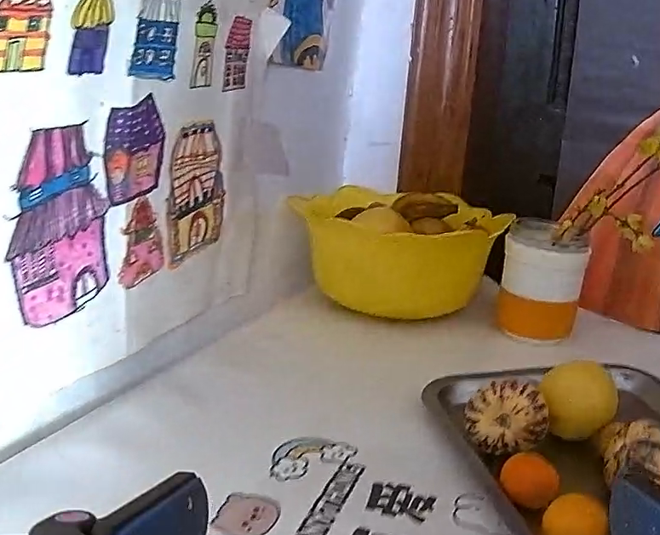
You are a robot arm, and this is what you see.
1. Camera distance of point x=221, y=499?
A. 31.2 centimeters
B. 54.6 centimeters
A.
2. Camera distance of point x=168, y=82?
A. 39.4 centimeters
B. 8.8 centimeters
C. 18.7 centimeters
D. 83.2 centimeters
A.
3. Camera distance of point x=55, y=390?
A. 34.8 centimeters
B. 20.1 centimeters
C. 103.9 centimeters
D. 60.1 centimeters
A.
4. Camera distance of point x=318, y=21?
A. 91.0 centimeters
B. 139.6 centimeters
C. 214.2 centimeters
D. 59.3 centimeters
D.
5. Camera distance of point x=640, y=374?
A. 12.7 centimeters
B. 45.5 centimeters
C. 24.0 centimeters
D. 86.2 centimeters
B.
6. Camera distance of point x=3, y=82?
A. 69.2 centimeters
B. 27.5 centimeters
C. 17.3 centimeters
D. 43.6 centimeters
B.
